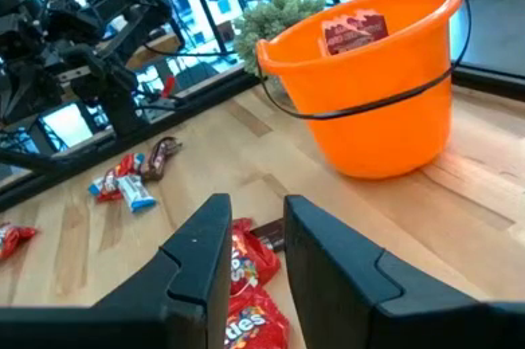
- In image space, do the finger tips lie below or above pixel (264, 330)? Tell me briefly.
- The finger tips appear above pixel (264, 330) in the shot.
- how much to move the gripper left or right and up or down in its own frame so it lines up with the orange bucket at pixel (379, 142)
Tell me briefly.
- The gripper should go 113 mm right and 67 mm down.
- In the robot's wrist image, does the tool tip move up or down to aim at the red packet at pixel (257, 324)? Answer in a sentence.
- Shift down, then it points at the red packet at pixel (257, 324).
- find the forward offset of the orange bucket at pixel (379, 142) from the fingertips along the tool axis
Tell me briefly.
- Looks like 237 mm.
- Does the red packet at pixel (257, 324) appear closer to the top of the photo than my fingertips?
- No.
